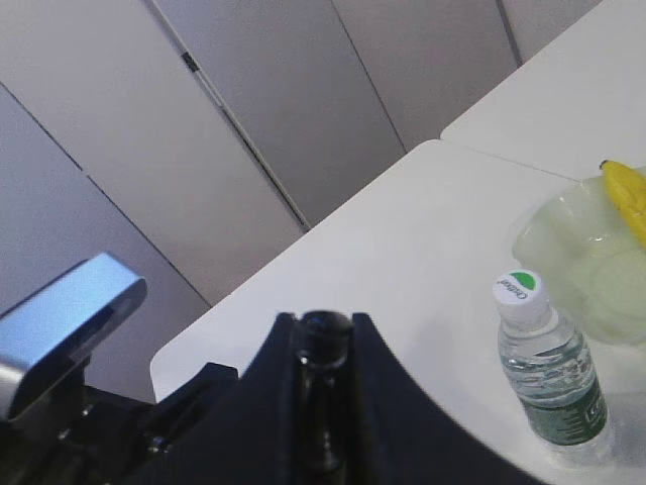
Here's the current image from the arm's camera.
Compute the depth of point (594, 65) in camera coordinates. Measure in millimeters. 811 mm
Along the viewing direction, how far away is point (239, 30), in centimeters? 122.9 cm
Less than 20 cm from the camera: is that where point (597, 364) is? no
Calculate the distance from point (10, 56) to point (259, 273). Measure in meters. 0.800 m
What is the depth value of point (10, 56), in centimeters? 112.3 cm
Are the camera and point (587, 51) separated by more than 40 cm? yes
